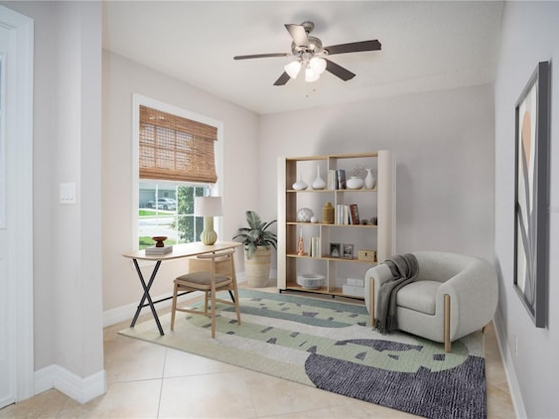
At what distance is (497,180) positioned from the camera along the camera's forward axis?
11.8 ft

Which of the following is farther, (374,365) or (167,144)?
(167,144)

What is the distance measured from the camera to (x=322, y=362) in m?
2.68

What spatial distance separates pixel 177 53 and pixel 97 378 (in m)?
2.91

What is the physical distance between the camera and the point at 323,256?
4.67 metres

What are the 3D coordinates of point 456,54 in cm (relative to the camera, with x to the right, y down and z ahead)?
(171, -151, 355)

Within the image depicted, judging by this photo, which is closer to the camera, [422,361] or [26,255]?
[26,255]

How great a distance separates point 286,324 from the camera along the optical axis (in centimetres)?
352

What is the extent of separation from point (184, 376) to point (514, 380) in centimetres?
212

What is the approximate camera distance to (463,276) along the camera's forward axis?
2996 mm

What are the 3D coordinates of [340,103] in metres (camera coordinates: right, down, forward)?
(0.86, -1.52, 5.17)

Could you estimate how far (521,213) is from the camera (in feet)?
6.45

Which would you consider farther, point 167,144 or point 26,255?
point 167,144

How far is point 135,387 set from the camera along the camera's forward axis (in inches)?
90.7

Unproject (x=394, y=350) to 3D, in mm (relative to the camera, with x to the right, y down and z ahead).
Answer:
(919, 1134, 2904)

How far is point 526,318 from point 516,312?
39 centimetres

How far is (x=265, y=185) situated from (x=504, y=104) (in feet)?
11.5

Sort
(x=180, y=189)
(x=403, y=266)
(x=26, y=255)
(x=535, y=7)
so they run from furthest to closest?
(x=180, y=189) > (x=403, y=266) > (x=26, y=255) > (x=535, y=7)

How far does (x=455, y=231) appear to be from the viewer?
4.53 m

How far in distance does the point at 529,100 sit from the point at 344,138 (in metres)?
3.45

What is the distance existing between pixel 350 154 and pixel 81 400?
3590 mm

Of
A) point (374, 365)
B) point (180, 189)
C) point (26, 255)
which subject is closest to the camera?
point (26, 255)

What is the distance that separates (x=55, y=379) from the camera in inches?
88.8
